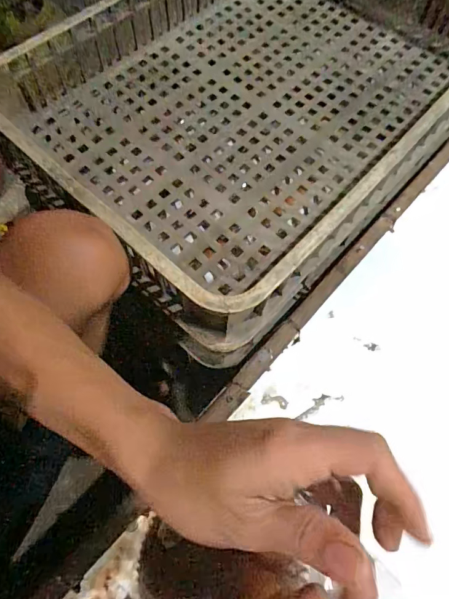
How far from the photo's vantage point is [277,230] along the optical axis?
48.1 centimetres

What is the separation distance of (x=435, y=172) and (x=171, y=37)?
44.8cm

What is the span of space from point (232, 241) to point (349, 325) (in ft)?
0.56

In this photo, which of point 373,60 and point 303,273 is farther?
point 373,60

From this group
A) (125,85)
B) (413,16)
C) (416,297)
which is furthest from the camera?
(413,16)

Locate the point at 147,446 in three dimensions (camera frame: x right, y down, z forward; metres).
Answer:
(-0.041, 0.078, 0.222)

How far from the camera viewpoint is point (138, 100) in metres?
0.57

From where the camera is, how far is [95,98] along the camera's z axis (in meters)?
0.57

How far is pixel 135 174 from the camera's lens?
51.6 centimetres

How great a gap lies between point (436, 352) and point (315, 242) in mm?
236

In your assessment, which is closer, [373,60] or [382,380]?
[382,380]

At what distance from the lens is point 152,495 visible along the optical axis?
20.9cm

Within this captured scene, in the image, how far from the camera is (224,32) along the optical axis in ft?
2.11

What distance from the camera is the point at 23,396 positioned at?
0.25 meters

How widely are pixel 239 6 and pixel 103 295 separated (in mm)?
604

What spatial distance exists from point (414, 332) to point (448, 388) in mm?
70

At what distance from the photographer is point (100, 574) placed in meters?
0.39

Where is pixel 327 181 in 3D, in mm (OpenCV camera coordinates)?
(127, -147, 511)

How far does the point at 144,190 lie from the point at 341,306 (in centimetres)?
28.0

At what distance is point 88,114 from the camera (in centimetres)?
56.7

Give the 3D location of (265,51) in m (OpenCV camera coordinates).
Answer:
(0.063, -0.386, 0.632)

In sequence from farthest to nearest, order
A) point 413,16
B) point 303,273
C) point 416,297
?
point 413,16 → point 416,297 → point 303,273
